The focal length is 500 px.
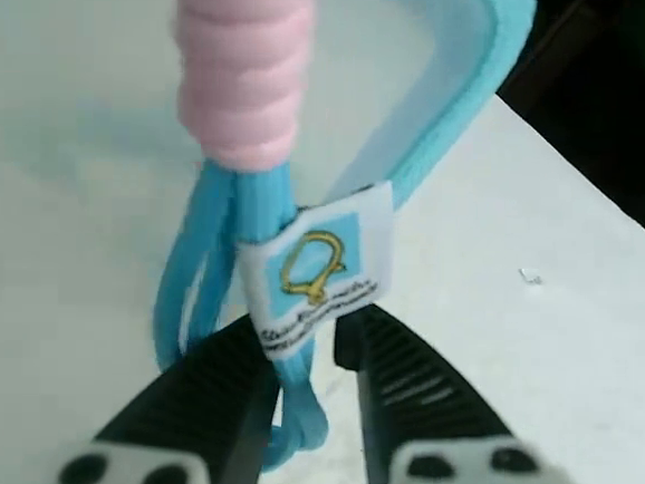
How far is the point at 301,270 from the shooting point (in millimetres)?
102

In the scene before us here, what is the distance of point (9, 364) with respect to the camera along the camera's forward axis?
0.20 metres

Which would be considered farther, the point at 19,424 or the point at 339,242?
the point at 19,424

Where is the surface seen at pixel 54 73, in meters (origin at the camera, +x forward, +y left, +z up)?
(0.289, 0.152, 0.096)

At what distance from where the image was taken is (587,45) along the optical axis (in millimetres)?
709

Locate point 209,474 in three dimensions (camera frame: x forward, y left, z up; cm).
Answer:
(7.6, 1.7, -3.5)

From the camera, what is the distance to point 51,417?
0.642ft

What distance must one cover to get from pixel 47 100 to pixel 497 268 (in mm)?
281

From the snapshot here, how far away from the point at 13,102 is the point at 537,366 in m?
0.32

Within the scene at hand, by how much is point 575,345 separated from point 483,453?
263mm

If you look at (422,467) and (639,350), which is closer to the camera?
(422,467)

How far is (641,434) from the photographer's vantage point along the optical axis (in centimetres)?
28.6

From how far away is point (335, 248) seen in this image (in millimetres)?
102

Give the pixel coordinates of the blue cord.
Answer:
[177, 276]

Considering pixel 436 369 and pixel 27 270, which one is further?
pixel 27 270

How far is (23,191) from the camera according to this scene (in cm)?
24.2

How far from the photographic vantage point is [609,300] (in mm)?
341
